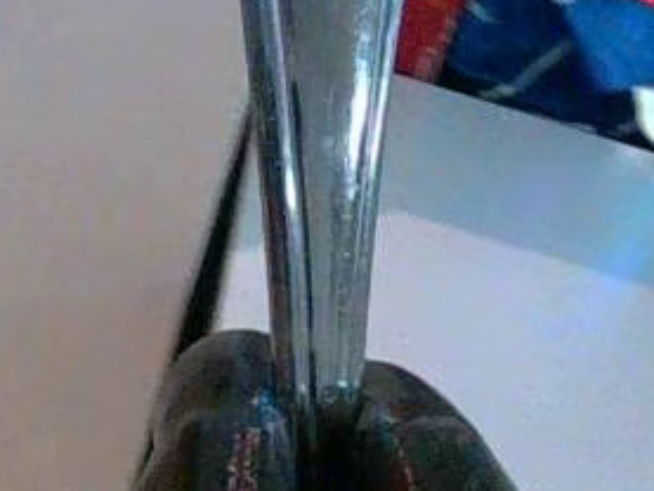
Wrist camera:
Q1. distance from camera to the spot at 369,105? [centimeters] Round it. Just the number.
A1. 9

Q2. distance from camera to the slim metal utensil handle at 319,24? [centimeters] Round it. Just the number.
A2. 9

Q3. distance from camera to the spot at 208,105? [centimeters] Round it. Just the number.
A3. 33

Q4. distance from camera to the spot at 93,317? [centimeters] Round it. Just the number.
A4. 36

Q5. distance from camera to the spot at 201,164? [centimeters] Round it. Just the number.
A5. 34

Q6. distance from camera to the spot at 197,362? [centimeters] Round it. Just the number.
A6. 9

